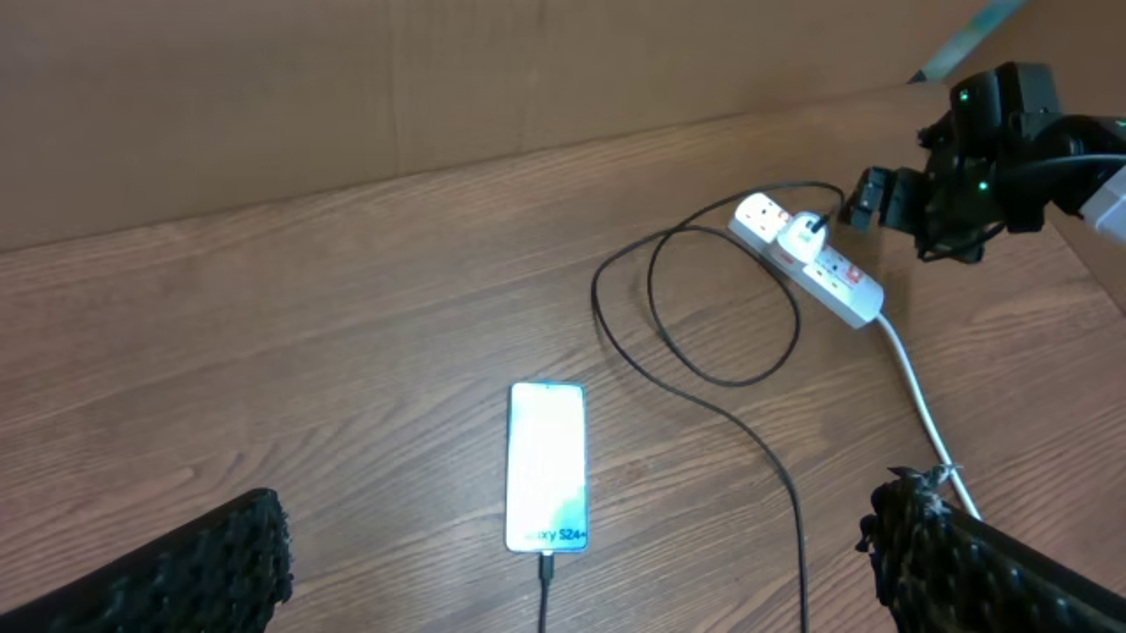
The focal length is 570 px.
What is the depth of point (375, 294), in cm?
59.2
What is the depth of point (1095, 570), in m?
0.622
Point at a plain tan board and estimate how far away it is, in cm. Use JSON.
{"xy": [1077, 46], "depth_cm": 77.6}
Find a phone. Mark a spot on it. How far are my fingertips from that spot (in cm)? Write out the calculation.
Where the fingertips would meet: at (558, 519), depth ≈ 9.5 cm
Phone: at (546, 503), depth ≈ 53.0 cm
Forward = object depth - fingertip depth = 53.0 - 9.5 = 43.5 cm
Right of the fingertips ≈ -1.6 cm
Down from the fingertips ≈ 13.9 cm
Distance = √(forward² + right² + down²) = √(43.5² + (-1.6)² + 13.9²) = 45.7 cm
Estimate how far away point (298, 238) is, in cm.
60.0
